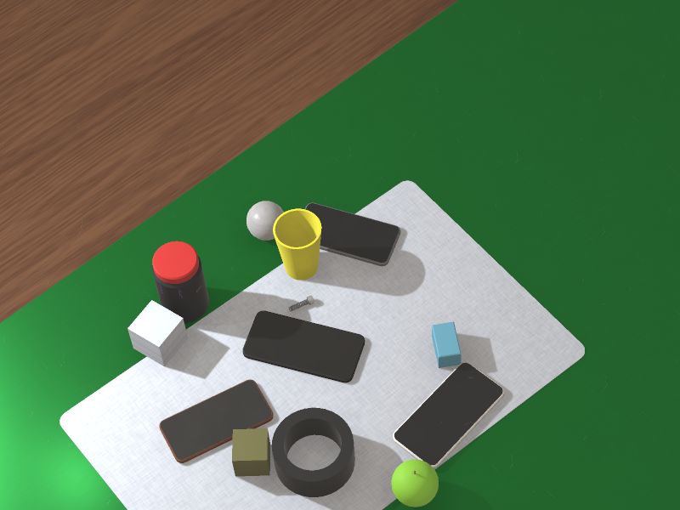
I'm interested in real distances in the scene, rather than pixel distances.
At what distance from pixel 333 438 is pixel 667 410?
452 mm

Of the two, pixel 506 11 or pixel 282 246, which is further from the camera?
pixel 506 11

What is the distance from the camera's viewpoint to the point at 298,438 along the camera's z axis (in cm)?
223.3

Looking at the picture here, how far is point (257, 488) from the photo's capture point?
2.201 metres

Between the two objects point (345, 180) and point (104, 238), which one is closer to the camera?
point (345, 180)

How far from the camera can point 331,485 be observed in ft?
7.128

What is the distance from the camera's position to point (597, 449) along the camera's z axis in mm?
2211

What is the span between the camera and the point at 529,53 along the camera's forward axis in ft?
8.497

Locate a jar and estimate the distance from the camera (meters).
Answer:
(180, 280), 2.253 meters

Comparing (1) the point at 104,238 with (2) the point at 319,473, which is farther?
(1) the point at 104,238

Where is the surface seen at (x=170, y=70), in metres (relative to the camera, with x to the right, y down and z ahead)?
(-0.379, -0.412, 3.717)

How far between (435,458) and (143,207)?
1466 millimetres

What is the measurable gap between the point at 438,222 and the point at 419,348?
213 millimetres

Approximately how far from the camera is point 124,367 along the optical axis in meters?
2.313

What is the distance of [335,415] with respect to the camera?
7.223ft

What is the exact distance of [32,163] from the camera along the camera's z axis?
11.784 feet

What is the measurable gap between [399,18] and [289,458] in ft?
5.771

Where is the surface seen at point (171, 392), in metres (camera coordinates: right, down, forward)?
(-0.232, 0.189, 2.287)
